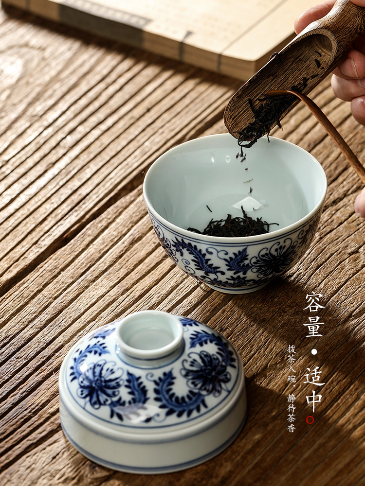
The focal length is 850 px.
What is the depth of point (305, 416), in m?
0.460
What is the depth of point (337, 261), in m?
0.555
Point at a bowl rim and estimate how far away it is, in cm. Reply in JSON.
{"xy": [243, 238], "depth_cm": 47.8}
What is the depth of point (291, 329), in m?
0.510
